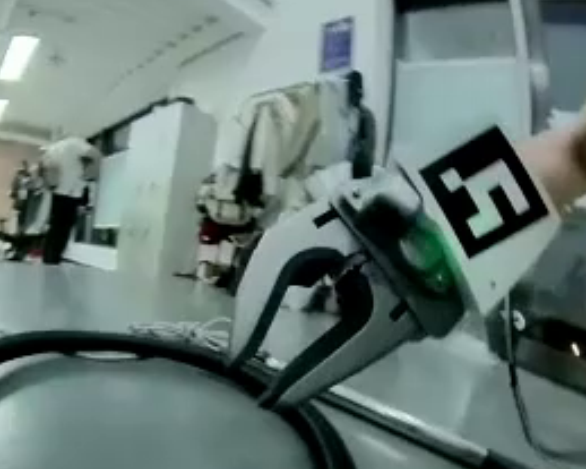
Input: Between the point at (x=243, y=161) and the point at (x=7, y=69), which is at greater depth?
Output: The point at (x=7, y=69).
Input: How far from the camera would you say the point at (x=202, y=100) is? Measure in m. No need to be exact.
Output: 3.5 metres.
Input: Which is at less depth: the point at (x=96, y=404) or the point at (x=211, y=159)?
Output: The point at (x=96, y=404).
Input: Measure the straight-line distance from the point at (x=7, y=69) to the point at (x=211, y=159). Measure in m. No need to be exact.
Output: 2.7 metres.
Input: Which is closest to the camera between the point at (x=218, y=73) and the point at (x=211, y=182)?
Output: The point at (x=211, y=182).
